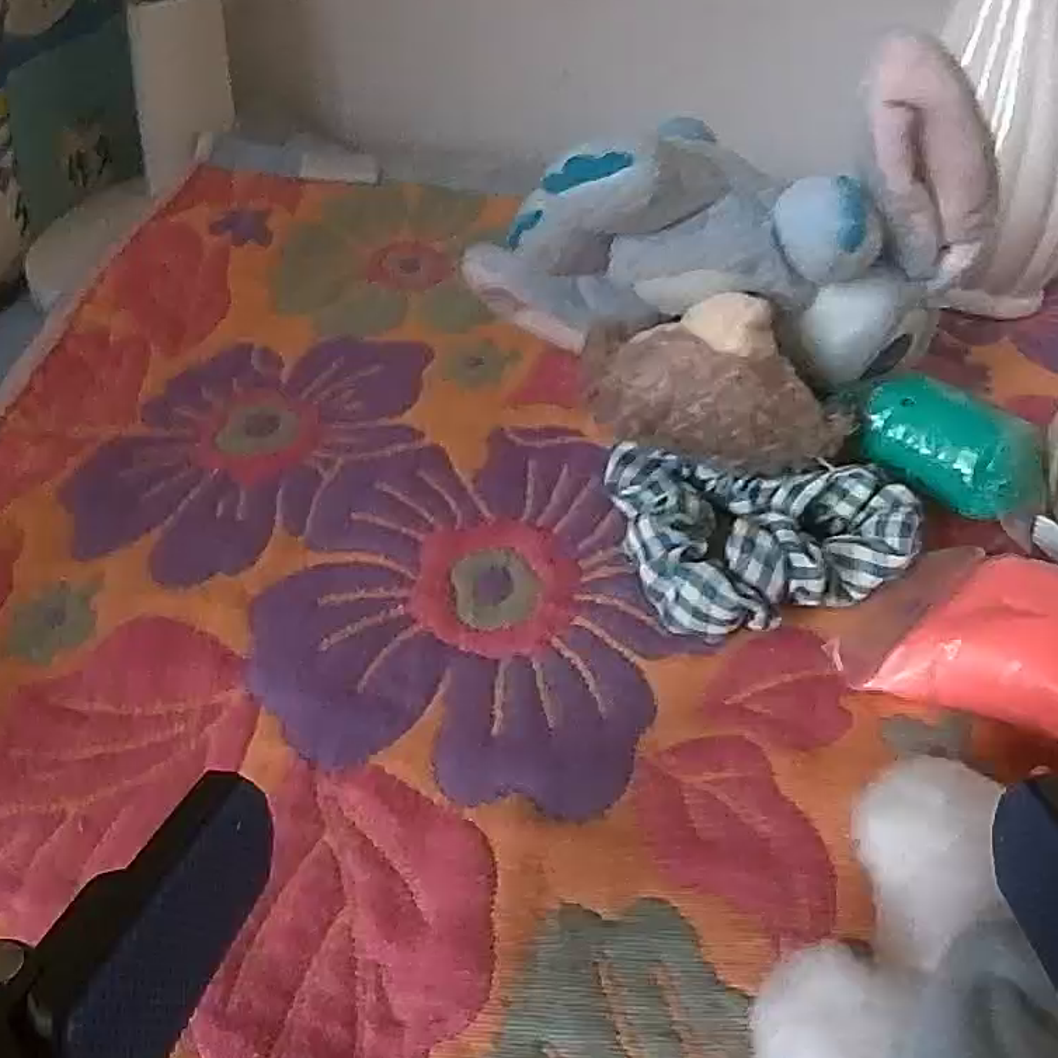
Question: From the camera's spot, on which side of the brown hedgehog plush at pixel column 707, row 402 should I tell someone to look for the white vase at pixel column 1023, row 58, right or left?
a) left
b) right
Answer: b

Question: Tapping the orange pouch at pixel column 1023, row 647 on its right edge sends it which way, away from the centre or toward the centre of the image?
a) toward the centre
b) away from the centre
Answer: a

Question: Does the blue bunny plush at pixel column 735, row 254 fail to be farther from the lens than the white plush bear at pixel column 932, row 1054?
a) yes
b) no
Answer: b

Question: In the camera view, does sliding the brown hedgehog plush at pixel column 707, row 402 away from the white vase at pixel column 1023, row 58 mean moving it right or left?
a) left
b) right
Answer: a

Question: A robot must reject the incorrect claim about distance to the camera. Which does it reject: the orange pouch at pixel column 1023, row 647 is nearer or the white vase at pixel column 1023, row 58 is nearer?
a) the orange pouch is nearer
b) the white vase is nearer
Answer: b

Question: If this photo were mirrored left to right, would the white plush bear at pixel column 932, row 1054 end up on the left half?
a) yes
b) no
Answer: a

